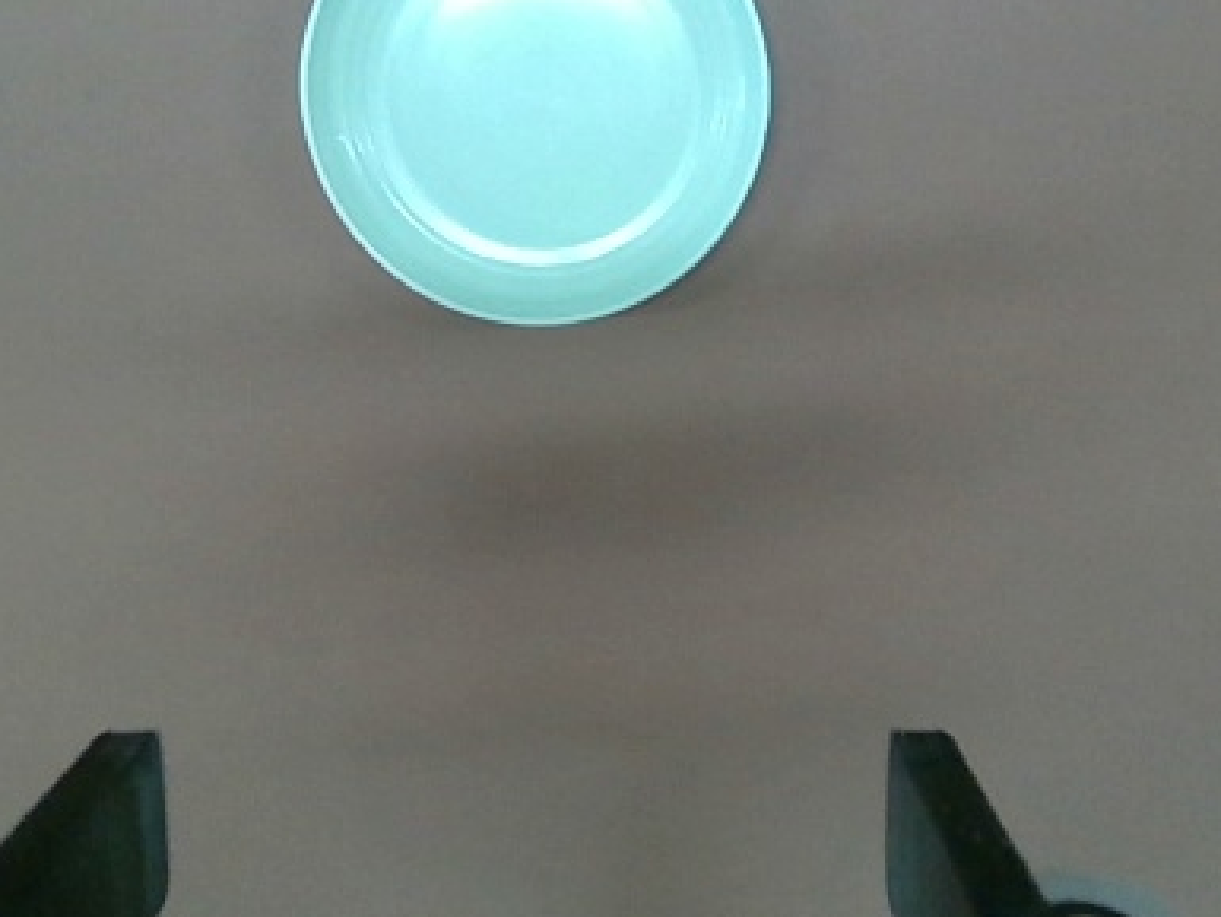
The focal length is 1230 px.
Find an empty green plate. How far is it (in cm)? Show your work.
Pixel: (534, 90)
Edges: (299, 88), (772, 88)
Size in pixels = 772 - 299 = 473 px
Real size ≈ 19.9 cm
Depth = focal length · real size / size in pixels = 1230 · 19.9 / 473 = 51.7 cm
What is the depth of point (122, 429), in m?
0.578
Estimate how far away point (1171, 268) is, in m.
0.550
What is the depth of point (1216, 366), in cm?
55.9
